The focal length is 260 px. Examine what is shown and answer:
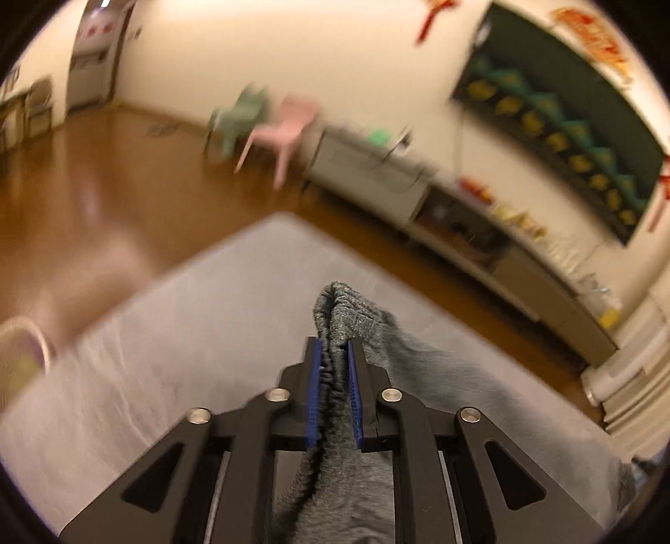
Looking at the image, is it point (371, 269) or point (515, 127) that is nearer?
point (371, 269)

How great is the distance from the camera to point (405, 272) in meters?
1.332

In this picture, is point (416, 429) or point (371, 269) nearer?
point (416, 429)

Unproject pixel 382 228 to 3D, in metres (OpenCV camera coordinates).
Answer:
(0.322, -0.318, 1.583)

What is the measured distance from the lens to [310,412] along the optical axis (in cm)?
7.4

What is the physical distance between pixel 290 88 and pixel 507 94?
148.0 cm

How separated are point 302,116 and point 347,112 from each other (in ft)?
1.085

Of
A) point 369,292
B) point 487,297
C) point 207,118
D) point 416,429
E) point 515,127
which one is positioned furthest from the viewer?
point 207,118

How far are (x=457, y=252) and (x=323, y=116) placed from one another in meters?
1.267

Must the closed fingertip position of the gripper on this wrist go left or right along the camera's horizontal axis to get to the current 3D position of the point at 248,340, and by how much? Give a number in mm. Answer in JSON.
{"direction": "left", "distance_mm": 89}

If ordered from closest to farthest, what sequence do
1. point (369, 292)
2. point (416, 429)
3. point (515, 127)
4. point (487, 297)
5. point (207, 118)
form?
point (416, 429)
point (369, 292)
point (515, 127)
point (487, 297)
point (207, 118)

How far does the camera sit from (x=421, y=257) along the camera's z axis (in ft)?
4.872

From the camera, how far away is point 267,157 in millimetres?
1836

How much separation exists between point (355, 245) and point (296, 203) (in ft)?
1.491

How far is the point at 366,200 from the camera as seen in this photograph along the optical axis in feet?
4.532

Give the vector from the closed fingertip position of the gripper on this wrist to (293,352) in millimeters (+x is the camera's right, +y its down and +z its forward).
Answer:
(-40, 45, 143)

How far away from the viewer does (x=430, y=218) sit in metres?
1.386

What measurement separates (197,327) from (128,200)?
142.0 cm

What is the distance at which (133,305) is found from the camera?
0.782 ft

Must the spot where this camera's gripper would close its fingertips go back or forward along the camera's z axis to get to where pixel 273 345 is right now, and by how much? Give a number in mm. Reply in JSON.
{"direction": "forward", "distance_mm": 141}

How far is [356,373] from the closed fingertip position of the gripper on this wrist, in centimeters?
4.1

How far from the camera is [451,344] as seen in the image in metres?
0.355

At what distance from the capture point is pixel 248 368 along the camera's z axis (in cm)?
24.2

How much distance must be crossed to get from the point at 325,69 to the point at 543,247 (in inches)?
72.79

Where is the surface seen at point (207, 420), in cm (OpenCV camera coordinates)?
(-3.7, 4.2, 6.3)

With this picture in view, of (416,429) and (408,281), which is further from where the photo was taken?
(408,281)

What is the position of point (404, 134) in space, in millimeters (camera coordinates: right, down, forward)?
(429, -850, 1311)
